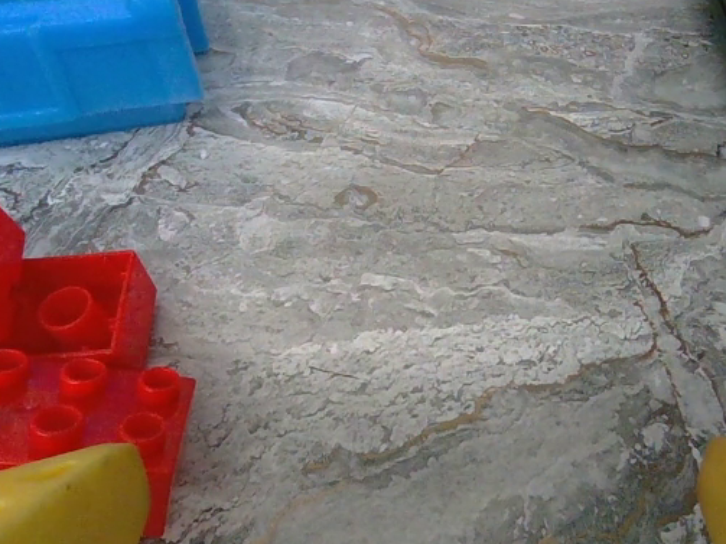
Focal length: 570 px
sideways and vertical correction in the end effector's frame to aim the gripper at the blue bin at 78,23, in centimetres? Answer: 10.0 centimetres to the left, then 6.4 centimetres up
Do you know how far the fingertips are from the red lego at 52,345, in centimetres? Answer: around 10.3 centimetres
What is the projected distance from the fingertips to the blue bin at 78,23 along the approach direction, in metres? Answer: around 0.107 metres
